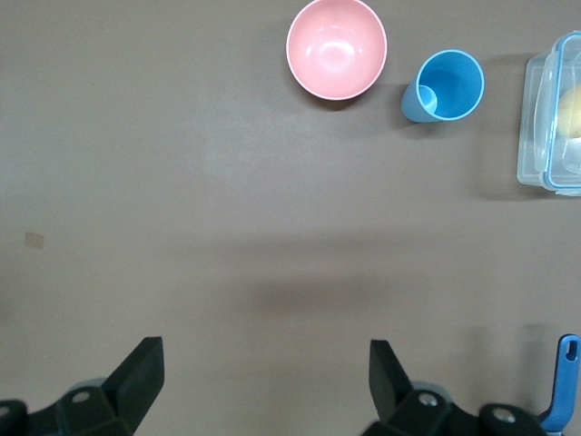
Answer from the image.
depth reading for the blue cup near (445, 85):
0.493 m
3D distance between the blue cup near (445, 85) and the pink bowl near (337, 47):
0.163 m
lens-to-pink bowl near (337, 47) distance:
0.509 m
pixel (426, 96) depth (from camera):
0.524 m
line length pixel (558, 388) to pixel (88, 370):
0.716 m
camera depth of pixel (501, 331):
0.569 m
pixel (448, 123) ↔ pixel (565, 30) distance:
0.216 m
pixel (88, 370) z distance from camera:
0.576 m
